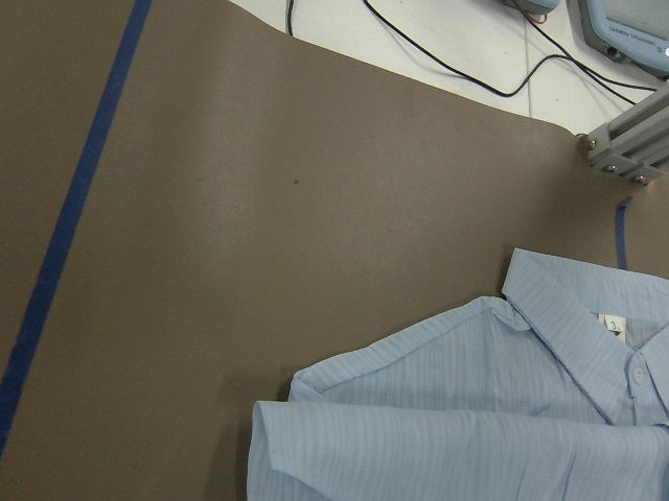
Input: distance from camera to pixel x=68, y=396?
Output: Close to 23.5 centimetres.
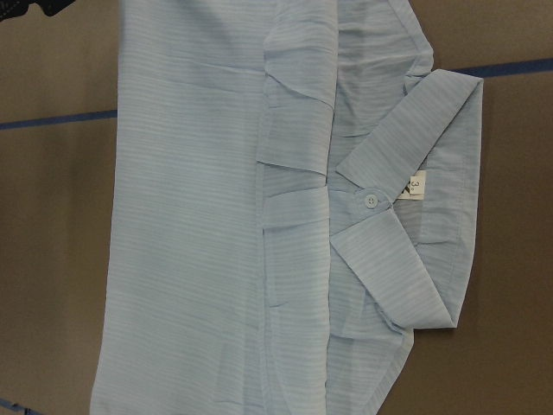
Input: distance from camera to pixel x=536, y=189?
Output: Close to 30.5 centimetres.
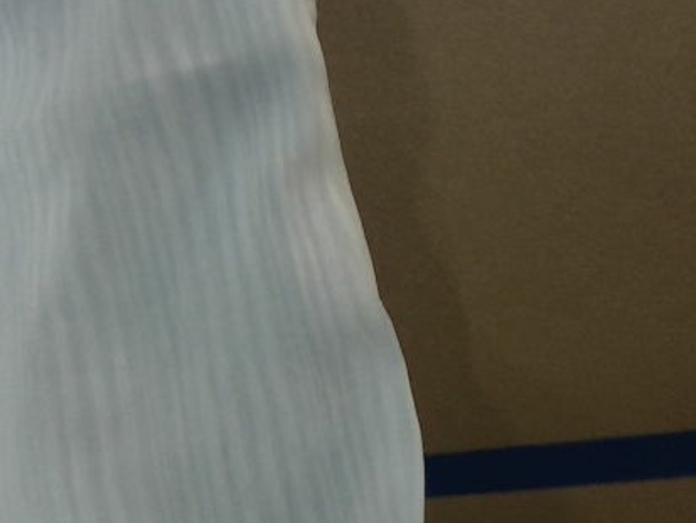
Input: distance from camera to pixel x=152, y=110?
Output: Close to 17.5 centimetres.
